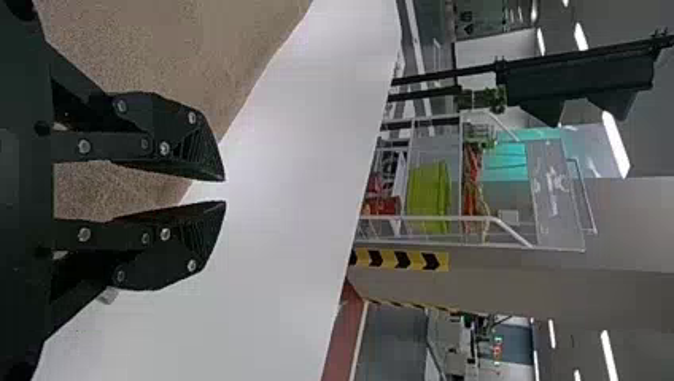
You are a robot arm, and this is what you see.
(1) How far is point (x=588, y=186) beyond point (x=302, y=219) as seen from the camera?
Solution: about 1749 millimeters
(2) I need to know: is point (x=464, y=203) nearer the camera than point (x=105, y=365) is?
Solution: no
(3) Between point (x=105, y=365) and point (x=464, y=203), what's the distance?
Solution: about 1614 millimeters
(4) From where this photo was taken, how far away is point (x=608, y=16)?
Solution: about 4924 millimeters
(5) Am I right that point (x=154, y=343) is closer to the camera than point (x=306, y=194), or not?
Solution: yes
